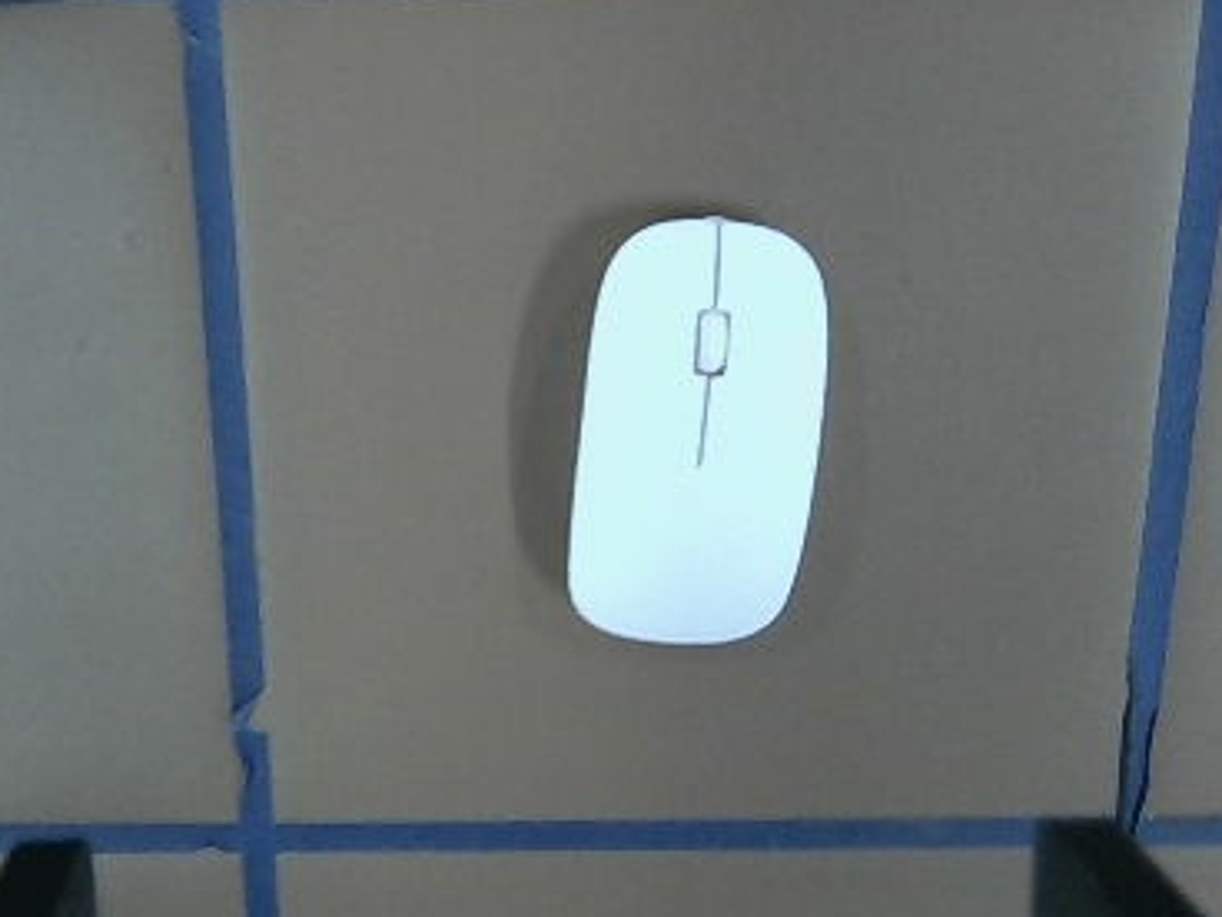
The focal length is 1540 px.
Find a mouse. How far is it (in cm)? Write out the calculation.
Location: (705, 373)
Endpoints: (583, 419), (818, 443)
Apparent span = sqrt((818 - 583)^2 + (443 - 419)^2) = 236 px
Actual span: about 5.8 cm
Depth = focal length * actual span / apparent span = 1540 * 5.8 / 236 = 37.8 cm
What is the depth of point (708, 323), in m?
0.372
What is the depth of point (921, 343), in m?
0.386
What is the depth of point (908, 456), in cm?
39.6
